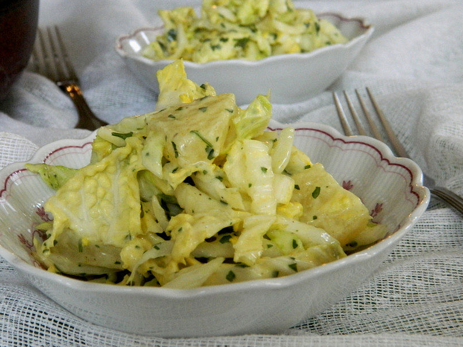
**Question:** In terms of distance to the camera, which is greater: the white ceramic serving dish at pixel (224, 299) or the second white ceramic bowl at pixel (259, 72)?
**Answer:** second white ceramic bowl

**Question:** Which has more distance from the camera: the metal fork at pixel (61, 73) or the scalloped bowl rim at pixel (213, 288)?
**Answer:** metal fork

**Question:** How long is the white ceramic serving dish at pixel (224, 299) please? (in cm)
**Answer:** 15.6

